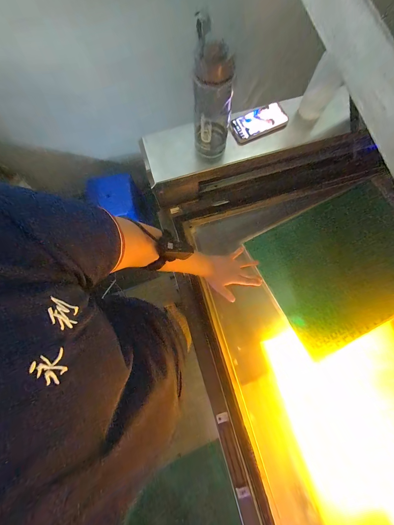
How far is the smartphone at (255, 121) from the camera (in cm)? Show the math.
Edges: (232, 134), (284, 112)
Actual size parallel to the image plane: about 16.8 cm
Size in pixels = sqrt((284 - 232)^2 + (134 - 112)^2) = 56 px
Focal length: about 210 px
Depth = focal length * actual size / size in pixels = 210 * 16.8 / 56 = 63.0 cm
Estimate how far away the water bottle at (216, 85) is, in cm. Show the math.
Edges: (208, 14), (208, 159)
Actual size parallel to the image plane: about 34.1 cm
Size in pixels = 159 - 14 = 145 px
Depth = focal length * actual size / size in pixels = 210 * 34.1 / 145 = 49.4 cm
